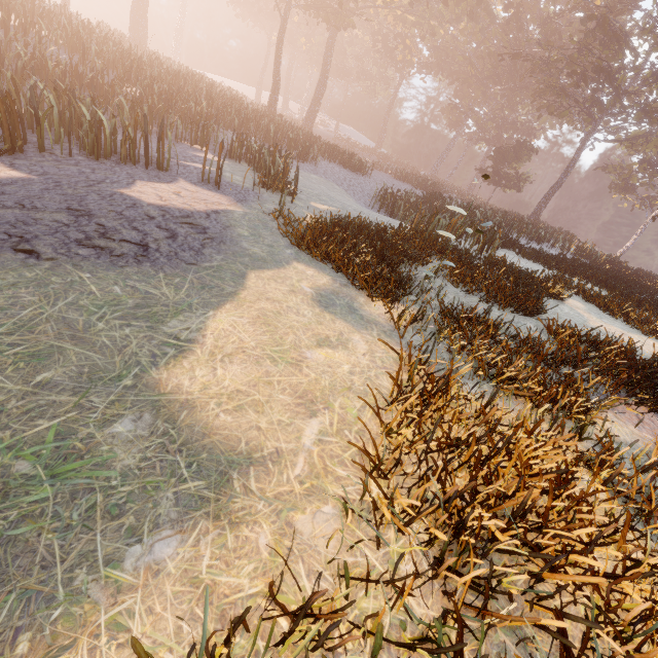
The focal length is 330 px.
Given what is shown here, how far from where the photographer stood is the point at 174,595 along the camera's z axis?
1.65 m

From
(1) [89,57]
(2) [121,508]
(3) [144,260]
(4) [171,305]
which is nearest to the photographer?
(2) [121,508]

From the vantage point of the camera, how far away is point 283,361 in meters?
3.51

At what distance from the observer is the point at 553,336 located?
23.3 feet

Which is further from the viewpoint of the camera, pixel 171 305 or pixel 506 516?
pixel 171 305

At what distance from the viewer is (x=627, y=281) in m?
17.8

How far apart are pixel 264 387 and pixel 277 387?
12 cm

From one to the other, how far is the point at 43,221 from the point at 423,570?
5.85 m

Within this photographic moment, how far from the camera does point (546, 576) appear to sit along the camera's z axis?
86.5 inches

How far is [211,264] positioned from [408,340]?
309 centimetres

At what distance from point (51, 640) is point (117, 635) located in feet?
0.83

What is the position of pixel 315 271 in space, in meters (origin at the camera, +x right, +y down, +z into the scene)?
(-0.25, -1.04, 5.99)

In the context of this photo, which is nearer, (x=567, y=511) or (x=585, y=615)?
(x=585, y=615)

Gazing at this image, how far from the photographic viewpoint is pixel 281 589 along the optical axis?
181 centimetres

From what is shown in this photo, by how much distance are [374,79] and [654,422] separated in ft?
223

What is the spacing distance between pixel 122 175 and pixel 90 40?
14668mm

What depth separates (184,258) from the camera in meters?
4.78

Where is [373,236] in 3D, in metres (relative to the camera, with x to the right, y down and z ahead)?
(1.12, -2.31, 8.27)

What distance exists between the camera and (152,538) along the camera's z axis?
1.83 metres

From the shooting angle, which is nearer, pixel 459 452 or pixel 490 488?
pixel 490 488

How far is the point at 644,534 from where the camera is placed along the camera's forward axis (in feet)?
9.46

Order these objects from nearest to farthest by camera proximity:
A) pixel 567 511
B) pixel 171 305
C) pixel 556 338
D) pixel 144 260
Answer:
pixel 567 511
pixel 171 305
pixel 144 260
pixel 556 338

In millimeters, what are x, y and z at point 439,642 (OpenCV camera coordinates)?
(562, 1593, 1674)
